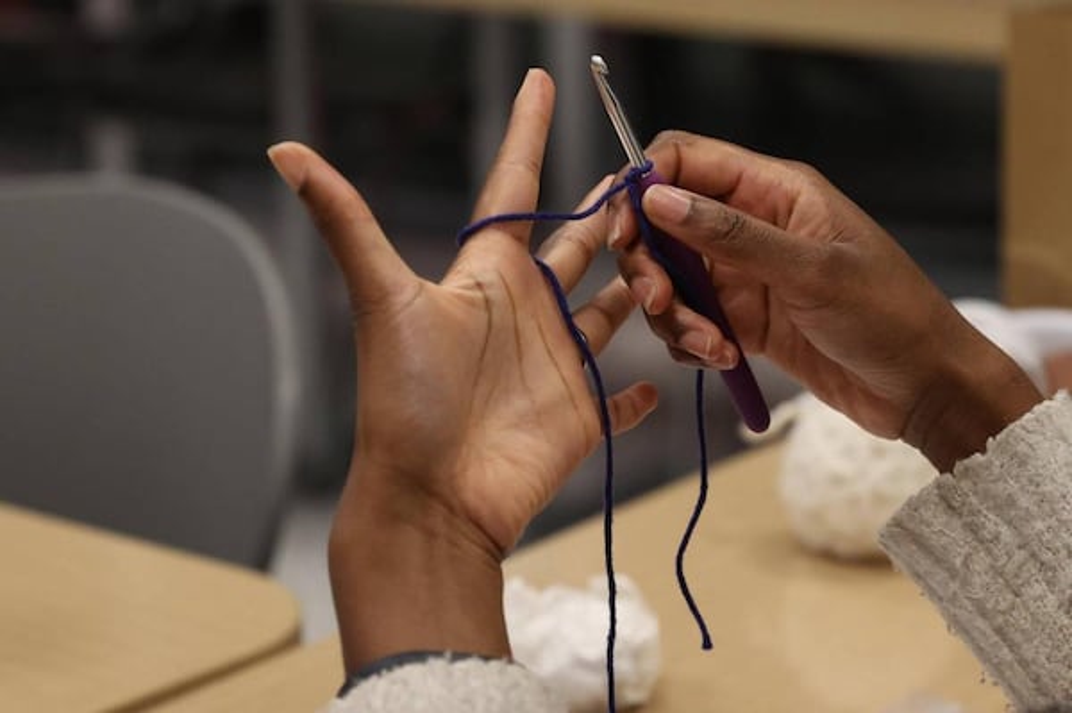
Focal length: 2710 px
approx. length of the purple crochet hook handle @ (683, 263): 14 cm
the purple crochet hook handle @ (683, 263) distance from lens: 97 cm
